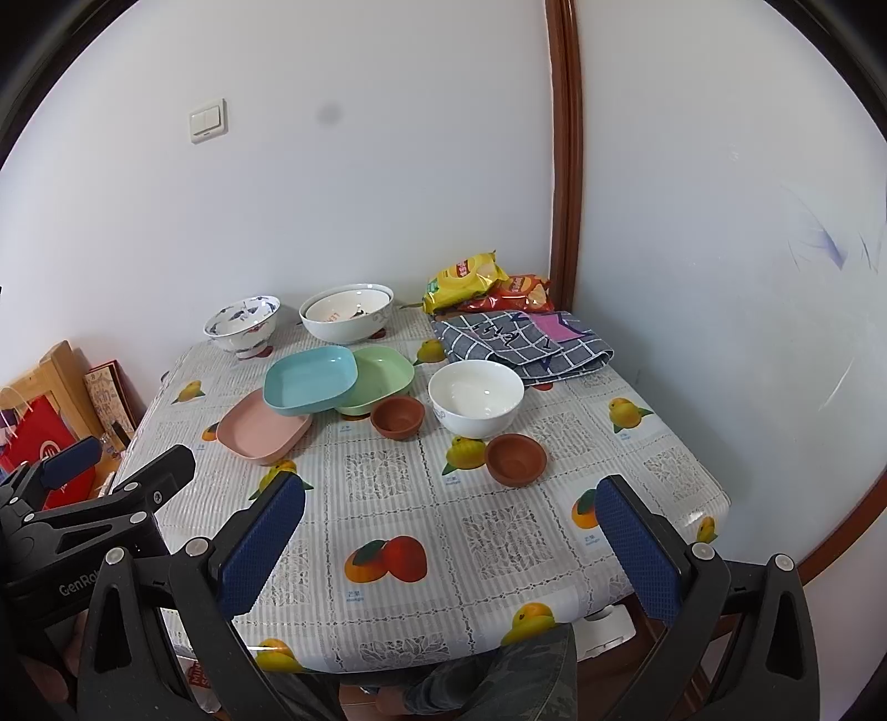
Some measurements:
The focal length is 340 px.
Quick check: width of the plain white round bowl at pixel 475,396? Report lengths in cm.
Around 11.7 cm across.
Tell me which of the yellow crisp bag at pixel 469,279 and the small brown round dish at pixel 515,459 sits nearer to the lens.
The small brown round dish is closer.
Estimate depth: the red crisp bag at pixel 525,294. Report lengths in cm.
67.2 cm, roughly.
How much distance lies between the yellow crisp bag at pixel 469,279 and the small brown round dish at pixel 515,459, point to point? Report lengths in cm.
My estimate is 41.1 cm.
dist the red crisp bag at pixel 525,294 to the plain white round bowl at pixel 475,396? Report lengths in cm.
I'd say 29.9 cm.
The length of the yellow crisp bag at pixel 469,279 is what? Report lengths in cm.
It measures roughly 16.9 cm.
